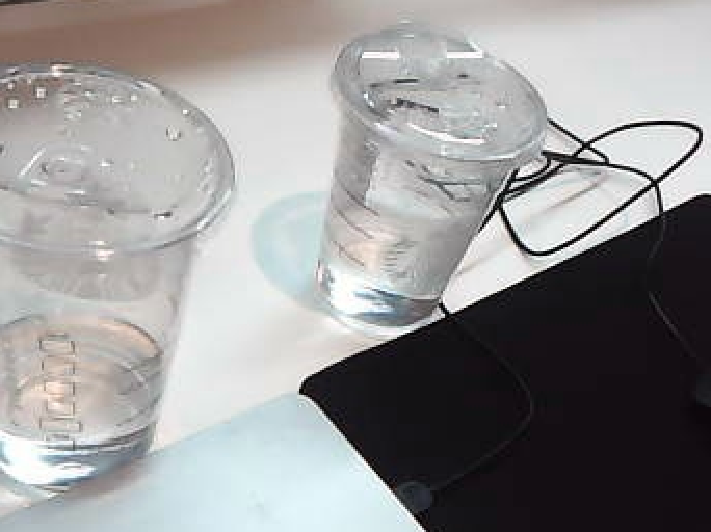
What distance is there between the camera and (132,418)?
349 millimetres

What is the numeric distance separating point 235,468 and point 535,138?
19.0cm

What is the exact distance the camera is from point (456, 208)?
1.423 ft

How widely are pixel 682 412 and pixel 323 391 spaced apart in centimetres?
18.9

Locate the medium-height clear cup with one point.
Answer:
(425,171)

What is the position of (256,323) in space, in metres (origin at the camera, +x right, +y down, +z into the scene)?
(-0.049, 0.028, 0.467)

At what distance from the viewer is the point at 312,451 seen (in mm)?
391

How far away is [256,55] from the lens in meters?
0.658

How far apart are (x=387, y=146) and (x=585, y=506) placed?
18.2 centimetres

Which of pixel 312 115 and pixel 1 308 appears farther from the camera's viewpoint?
pixel 312 115

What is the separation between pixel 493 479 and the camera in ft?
1.365

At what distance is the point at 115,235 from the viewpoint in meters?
0.280

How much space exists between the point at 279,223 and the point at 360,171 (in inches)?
4.23

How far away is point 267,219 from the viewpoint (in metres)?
0.530

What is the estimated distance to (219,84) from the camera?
0.620 meters

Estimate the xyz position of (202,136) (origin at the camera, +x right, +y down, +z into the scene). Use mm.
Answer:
(-51, -43, 322)

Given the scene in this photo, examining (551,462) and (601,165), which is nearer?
(551,462)

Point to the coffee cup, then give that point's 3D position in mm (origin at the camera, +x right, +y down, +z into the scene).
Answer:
[67,273], at (-85, 2, 279)

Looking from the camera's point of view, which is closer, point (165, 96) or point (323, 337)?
point (165, 96)
